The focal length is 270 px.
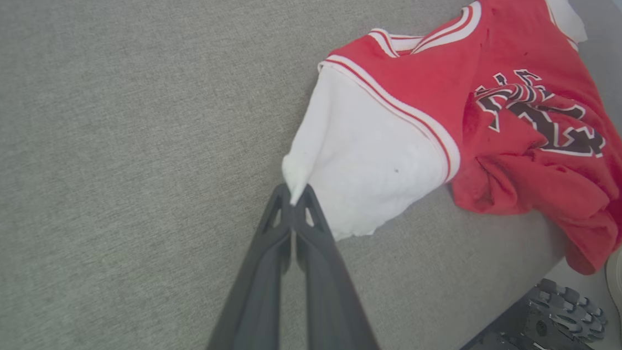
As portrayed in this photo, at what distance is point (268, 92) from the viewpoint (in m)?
0.209

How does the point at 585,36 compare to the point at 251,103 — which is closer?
the point at 251,103

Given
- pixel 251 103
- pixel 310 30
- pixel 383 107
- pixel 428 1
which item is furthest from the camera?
pixel 428 1

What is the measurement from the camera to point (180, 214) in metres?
0.173

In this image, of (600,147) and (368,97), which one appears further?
(600,147)

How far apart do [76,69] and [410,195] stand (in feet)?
0.807

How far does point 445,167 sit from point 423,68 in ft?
0.272

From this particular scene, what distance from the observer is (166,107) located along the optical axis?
0.189 meters

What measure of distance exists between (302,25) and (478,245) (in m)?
0.242

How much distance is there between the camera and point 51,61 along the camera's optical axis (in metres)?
0.183

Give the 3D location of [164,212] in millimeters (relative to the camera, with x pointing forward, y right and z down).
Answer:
(172, -95, 25)

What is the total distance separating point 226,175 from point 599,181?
0.299 m

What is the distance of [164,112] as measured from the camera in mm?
188

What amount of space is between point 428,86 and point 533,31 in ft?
0.606

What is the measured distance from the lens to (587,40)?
1.126 feet

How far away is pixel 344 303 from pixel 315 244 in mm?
19

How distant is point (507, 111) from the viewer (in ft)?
0.751

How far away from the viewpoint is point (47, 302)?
5.76 inches

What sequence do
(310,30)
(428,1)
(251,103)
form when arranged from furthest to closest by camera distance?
1. (428,1)
2. (310,30)
3. (251,103)

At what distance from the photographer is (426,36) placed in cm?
24.0

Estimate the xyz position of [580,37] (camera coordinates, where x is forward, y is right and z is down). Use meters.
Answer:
(0.306, 0.320, -0.163)

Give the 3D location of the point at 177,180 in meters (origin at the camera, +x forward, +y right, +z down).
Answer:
(0.178, -0.089, 0.004)

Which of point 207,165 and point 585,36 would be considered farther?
point 585,36
